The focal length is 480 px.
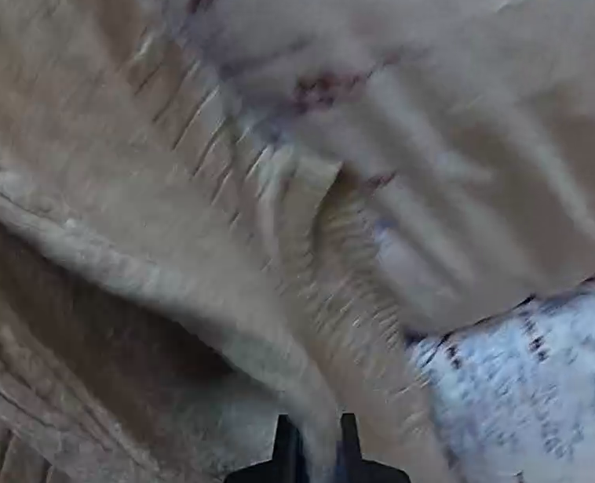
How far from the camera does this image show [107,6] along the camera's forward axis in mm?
159

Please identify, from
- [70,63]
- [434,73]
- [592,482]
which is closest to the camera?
[70,63]

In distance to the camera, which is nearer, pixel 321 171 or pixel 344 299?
pixel 321 171

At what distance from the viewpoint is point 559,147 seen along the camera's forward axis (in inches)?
8.02

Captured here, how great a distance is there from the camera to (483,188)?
0.23 metres

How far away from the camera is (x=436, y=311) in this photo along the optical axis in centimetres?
30.6

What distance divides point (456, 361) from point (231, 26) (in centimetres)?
27.5

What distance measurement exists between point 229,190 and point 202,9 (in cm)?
8.2

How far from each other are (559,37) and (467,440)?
1.040 ft

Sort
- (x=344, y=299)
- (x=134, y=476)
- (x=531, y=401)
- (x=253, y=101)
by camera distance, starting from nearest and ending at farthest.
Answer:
1. (x=134, y=476)
2. (x=253, y=101)
3. (x=344, y=299)
4. (x=531, y=401)

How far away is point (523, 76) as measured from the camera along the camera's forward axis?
0.18m

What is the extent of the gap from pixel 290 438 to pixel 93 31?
0.488 feet

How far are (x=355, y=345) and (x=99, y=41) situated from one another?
8.58 inches

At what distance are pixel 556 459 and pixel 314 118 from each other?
14.41 inches

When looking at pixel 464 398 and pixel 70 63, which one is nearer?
pixel 70 63

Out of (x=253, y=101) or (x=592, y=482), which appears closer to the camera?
(x=253, y=101)

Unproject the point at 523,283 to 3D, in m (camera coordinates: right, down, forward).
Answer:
(0.152, 0.025, 0.300)

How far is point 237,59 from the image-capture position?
0.669 ft

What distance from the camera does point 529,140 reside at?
20.0 centimetres

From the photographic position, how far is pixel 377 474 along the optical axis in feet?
0.28

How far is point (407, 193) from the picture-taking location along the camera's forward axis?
0.779 ft

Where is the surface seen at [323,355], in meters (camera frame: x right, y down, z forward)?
(0.014, 0.059, 0.247)

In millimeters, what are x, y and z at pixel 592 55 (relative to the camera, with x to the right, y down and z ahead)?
(122, -85, 168)
